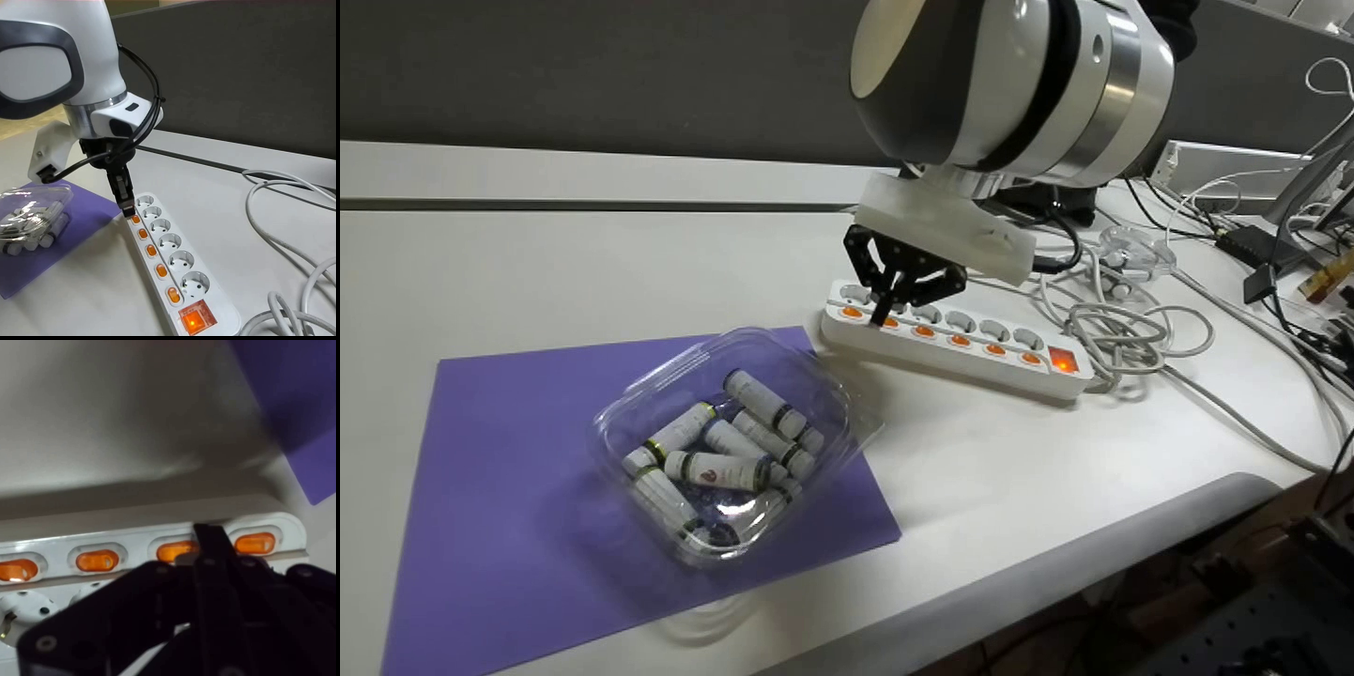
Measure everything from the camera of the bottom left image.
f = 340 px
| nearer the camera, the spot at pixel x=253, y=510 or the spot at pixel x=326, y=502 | The spot at pixel x=253, y=510 |
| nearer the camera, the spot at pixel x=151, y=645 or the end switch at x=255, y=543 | The spot at pixel x=151, y=645 |
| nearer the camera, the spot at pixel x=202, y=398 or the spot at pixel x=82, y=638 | The spot at pixel x=82, y=638 |
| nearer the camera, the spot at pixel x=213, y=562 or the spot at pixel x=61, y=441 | The spot at pixel x=213, y=562 |
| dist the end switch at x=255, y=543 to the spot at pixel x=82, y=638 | 122 millimeters |
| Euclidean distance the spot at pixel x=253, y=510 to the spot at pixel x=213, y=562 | 67 millimeters |
